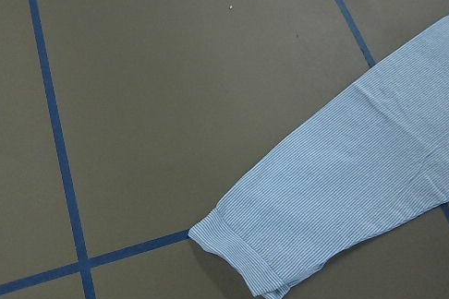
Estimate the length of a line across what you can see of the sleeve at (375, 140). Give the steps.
Physical size: about 16.9 cm
Opposite edges: (342, 92), (424, 211)
Size in the image = sqrt((424 - 342)^2 + (211 - 92)^2) = 145 px
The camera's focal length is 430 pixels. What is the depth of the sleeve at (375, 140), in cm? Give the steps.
Distance from the camera = focal length * physical size / size in the image = 430 * 16.9 / 145 = 50.1 cm
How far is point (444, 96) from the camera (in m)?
0.55
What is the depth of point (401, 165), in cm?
50.7
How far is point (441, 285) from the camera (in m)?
0.46
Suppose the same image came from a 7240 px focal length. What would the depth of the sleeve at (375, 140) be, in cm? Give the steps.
Distance from the camera = focal length * physical size / size in the image = 7240 * 16.9 / 145 = 843.8 cm
